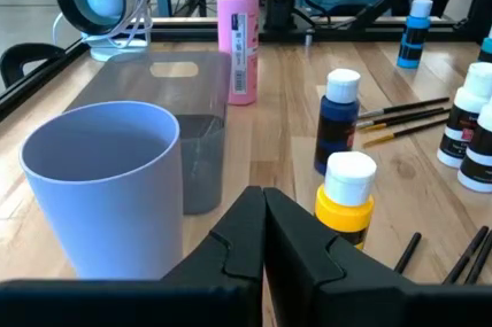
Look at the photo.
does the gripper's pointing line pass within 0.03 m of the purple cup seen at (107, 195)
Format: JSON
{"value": false}

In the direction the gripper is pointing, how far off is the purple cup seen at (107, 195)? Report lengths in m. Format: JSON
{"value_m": 0.047}

